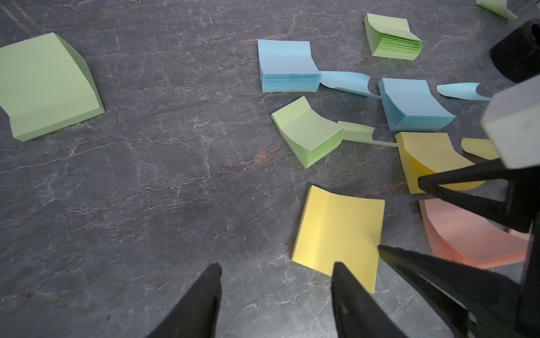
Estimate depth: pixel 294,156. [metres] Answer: Close to 0.230 metres.
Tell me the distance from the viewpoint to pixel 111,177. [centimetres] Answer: Pixel 111,177 sits about 19.4 centimetres away.
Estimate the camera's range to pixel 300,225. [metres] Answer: About 0.202 metres.
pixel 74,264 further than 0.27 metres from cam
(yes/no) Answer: no
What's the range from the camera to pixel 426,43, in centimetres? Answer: The depth is 33.4 centimetres.
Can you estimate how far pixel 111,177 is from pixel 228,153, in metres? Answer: I get 0.119 metres.
